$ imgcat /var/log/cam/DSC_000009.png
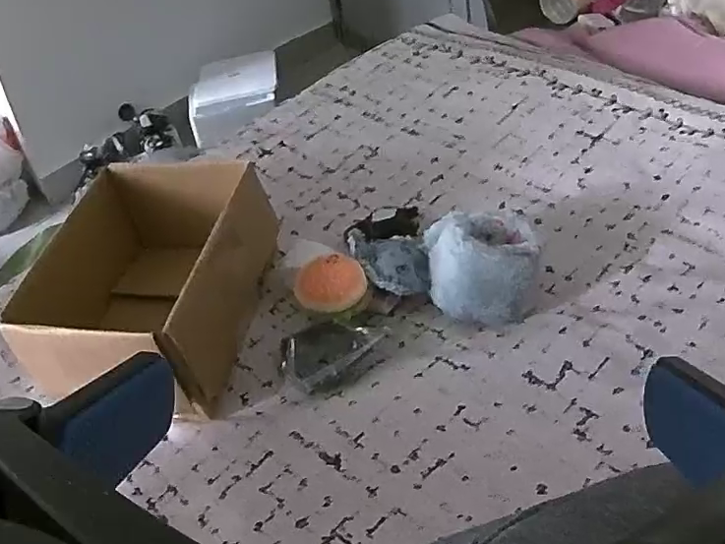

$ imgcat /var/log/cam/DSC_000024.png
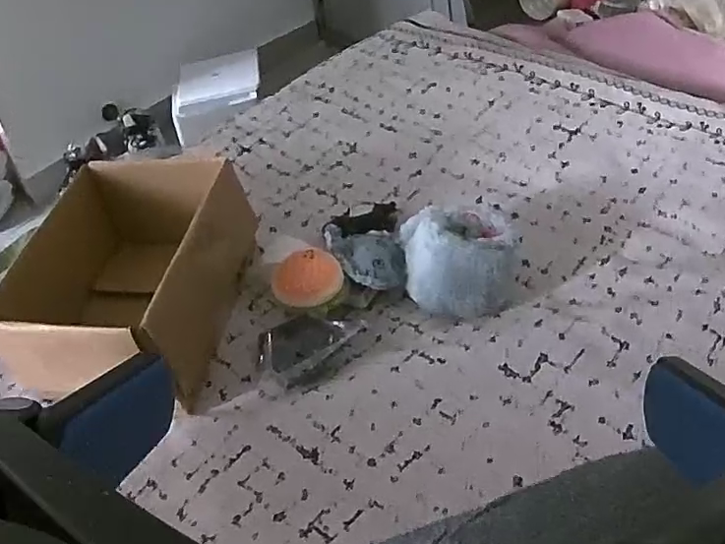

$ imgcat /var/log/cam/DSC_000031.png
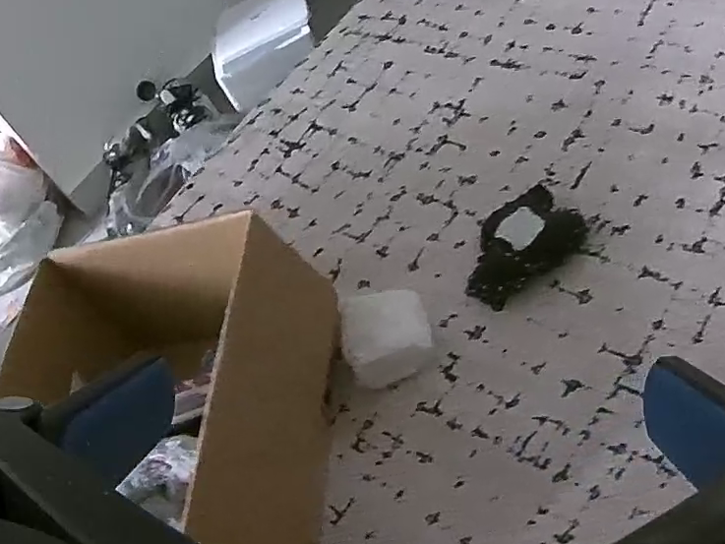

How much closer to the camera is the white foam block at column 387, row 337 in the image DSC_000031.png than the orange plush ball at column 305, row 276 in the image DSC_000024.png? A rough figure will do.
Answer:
0.20 m
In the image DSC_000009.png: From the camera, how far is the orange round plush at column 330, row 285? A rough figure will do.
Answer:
About 0.53 m
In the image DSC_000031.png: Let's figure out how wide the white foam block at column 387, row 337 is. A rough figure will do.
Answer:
About 0.04 m
